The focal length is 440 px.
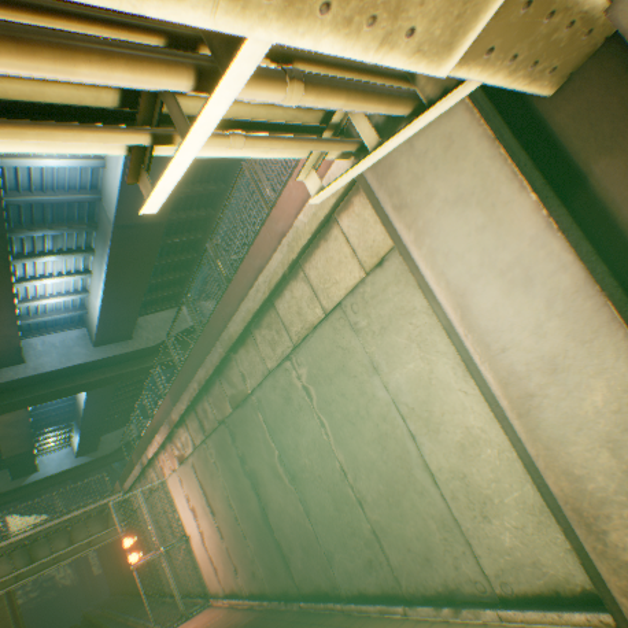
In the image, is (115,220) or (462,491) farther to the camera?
(115,220)

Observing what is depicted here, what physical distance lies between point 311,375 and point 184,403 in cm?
654

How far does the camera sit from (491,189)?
12.5ft

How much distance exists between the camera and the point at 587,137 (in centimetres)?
350

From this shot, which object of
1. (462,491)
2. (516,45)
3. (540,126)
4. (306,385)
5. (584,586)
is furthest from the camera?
(306,385)

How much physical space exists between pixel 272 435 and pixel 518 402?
6.51 m

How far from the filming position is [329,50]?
7.28ft

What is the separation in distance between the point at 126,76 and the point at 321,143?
2137 mm

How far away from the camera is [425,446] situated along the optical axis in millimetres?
6053

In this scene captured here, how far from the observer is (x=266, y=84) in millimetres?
2905

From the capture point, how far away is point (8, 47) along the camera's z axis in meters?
2.08

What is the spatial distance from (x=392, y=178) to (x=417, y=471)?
13.4 feet

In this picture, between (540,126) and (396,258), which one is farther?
(396,258)

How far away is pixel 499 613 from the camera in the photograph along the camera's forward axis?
17.6 feet

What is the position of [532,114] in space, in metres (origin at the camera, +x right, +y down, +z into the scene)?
(1.84, -1.66, 3.79)

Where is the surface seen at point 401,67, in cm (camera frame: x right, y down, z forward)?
(49, -136, 255)

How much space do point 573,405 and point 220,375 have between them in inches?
341

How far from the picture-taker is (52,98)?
10.7 ft

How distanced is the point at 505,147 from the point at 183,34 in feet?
8.42

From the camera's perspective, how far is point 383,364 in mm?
6387

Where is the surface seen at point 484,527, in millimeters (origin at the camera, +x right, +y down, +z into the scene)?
(2226, 2785, 5481)

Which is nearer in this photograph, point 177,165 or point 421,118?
point 177,165

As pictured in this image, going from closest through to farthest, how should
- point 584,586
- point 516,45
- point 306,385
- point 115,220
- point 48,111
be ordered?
point 516,45, point 48,111, point 584,586, point 306,385, point 115,220
